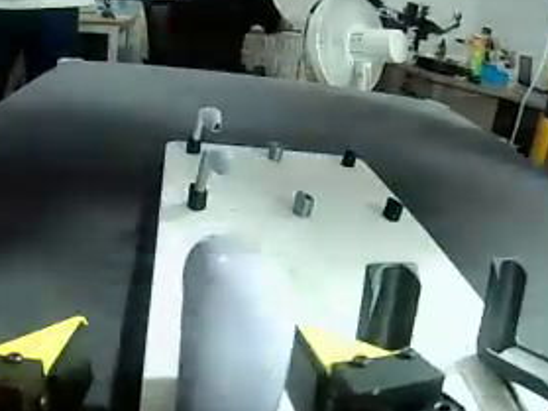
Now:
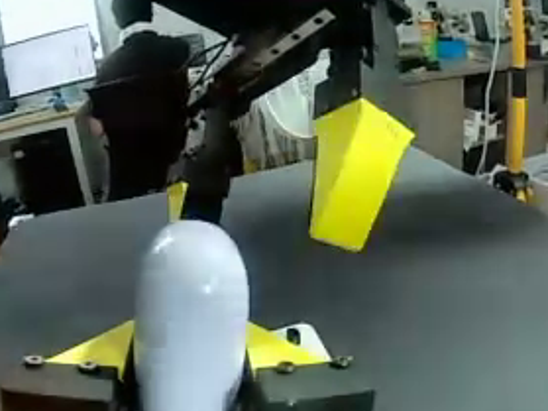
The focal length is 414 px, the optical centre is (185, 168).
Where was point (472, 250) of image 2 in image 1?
[500, 174]
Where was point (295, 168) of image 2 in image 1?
[341, 89]
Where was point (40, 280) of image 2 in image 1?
[89, 92]
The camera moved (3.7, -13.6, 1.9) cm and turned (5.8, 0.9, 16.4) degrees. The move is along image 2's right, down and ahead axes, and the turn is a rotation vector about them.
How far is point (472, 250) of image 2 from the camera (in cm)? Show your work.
Same point in image 1: (500, 174)
Lens distortion: too large to triangulate
Depth ≈ 33.8 cm
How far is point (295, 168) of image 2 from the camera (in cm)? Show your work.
Same point in image 1: (341, 89)
Lens distortion: too large to triangulate
Depth ≈ 66.1 cm
